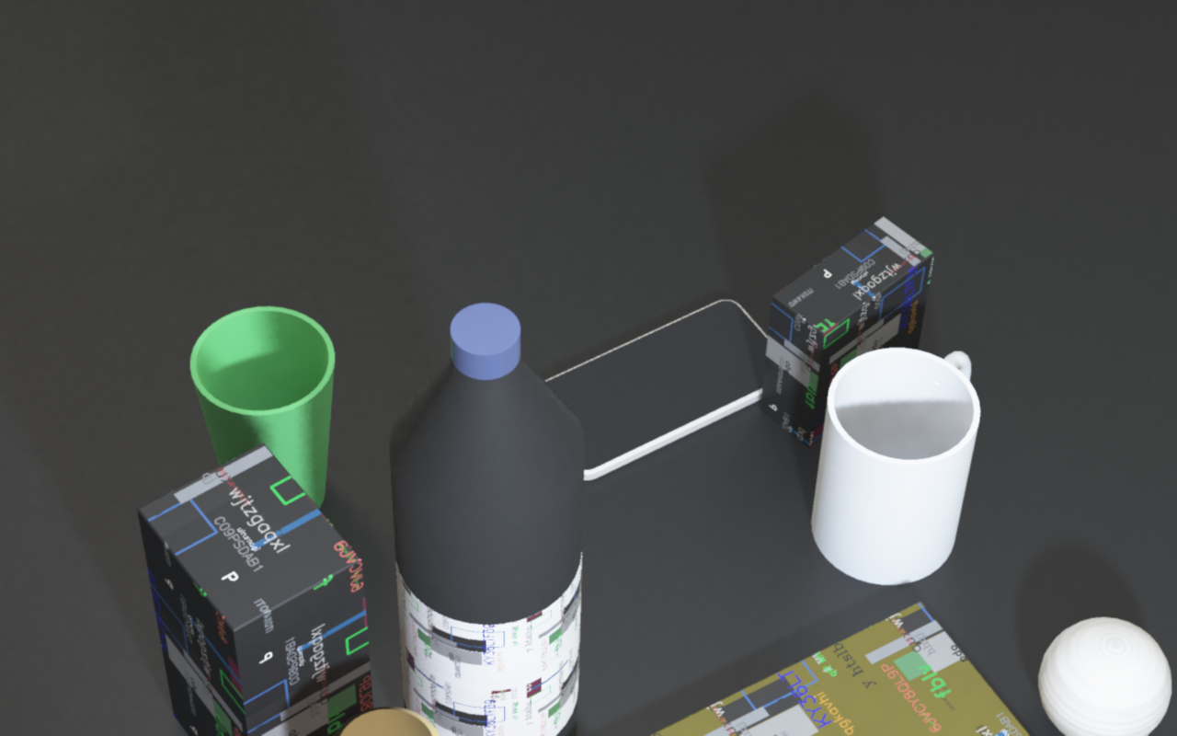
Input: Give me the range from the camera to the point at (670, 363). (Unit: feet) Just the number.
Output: 5.0
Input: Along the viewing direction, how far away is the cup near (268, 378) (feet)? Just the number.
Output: 4.8
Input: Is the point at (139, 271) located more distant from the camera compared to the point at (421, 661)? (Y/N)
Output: Y
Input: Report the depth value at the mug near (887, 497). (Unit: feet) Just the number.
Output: 4.6
